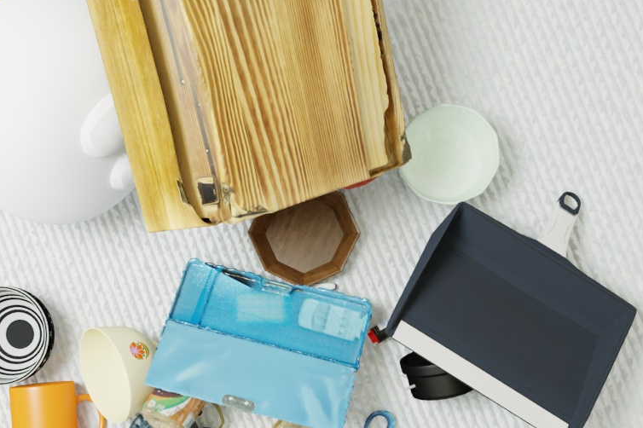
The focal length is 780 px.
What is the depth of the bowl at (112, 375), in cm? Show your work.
Edge pixels: (117, 326), (117, 423)
Real size ≈ 11.7 cm
Size in pixels = 423 - 326 = 97 px
Distance from the camera = focal length × real size / size in pixels = 780 × 11.7 / 97 = 94.1 cm
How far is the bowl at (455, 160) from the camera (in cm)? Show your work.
Edge pixels: (400, 167), (499, 167)
Real size ≈ 11.7 cm
Size in pixels = 499 - 400 = 99 px
Distance from the camera = focal length × real size / size in pixels = 780 × 11.7 / 99 = 92.2 cm
